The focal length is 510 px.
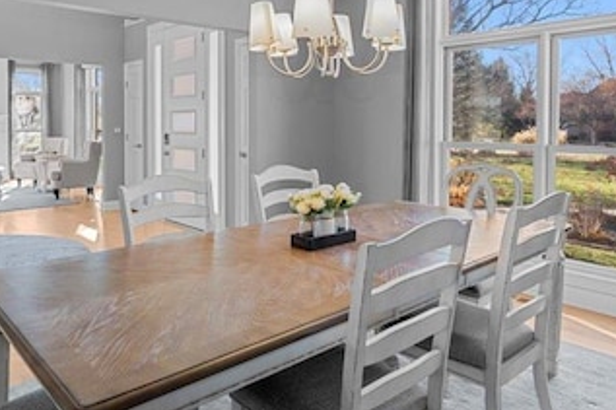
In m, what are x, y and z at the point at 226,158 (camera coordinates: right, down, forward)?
(-0.80, -0.47, 4.84)

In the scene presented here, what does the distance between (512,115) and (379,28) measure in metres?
2.23

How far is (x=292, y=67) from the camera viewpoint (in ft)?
15.6

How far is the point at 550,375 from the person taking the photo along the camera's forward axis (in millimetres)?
2761

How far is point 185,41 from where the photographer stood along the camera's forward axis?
553 cm

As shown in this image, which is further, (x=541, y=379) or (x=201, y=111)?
(x=201, y=111)

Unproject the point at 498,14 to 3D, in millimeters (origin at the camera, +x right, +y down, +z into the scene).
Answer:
(1446, -1476, 3825)

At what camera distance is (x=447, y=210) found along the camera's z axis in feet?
9.81

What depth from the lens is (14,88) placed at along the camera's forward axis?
29.5ft

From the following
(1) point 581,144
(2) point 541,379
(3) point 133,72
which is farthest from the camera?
(3) point 133,72

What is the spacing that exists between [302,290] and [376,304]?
40 centimetres

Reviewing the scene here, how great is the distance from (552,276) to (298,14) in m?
1.41

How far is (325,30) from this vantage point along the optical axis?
70.7 inches

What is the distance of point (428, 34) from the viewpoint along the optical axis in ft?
13.3

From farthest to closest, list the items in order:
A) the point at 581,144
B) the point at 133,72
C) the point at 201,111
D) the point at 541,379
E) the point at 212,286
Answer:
the point at 133,72, the point at 201,111, the point at 581,144, the point at 541,379, the point at 212,286

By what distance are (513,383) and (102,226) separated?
462cm

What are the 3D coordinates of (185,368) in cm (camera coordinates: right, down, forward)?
(-27, 34, 115)

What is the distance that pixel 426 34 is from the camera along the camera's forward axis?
4.05 meters

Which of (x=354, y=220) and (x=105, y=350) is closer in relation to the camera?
(x=105, y=350)

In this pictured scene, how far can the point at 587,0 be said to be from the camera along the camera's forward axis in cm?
340

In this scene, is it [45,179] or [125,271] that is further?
[45,179]

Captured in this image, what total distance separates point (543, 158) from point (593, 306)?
39.7 inches

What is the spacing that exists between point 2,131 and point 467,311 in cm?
915
